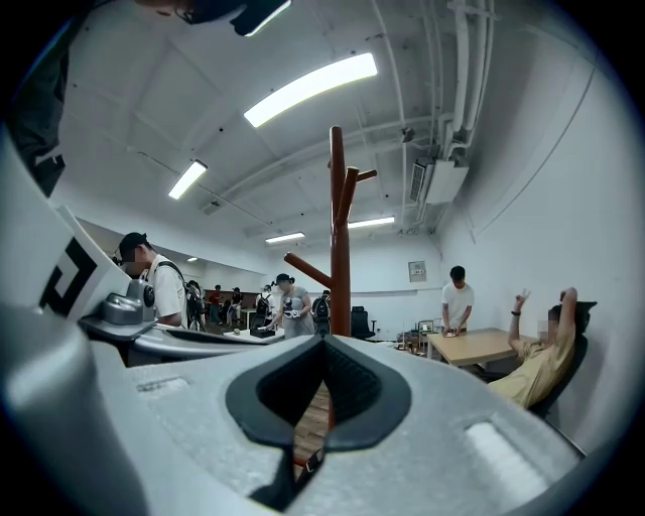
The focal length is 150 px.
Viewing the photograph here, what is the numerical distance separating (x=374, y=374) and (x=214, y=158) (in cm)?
345.6

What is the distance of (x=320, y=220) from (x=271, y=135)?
2575mm

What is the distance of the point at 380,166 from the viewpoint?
7.806 ft

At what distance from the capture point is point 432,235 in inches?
152.68

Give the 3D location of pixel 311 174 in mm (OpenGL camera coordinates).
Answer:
(-256, 1586, -2642)

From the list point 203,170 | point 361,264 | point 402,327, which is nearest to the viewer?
point 203,170

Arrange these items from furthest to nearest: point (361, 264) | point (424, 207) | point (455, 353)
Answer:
point (361, 264) > point (424, 207) > point (455, 353)

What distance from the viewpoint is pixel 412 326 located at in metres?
3.552

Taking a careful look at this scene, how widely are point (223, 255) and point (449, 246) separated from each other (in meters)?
6.090

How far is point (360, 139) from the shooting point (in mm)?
1921

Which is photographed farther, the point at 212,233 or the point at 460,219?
the point at 212,233

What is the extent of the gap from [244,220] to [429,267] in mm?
5542

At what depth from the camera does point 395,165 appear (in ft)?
7.605

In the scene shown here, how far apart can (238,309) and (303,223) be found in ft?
13.062

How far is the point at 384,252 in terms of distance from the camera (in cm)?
429.9

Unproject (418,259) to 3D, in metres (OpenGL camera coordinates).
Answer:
(2.616, -0.011, -3.891)

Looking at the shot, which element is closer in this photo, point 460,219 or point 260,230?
point 460,219

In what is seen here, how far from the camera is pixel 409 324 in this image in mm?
3600

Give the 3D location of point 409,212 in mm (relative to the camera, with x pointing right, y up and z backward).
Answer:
(2100, 1175, -3437)

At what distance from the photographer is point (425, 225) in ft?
12.434

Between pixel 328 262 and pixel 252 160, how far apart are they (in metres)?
3.496

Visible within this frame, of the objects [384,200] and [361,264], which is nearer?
[384,200]

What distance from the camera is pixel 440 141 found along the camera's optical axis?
52.93 inches
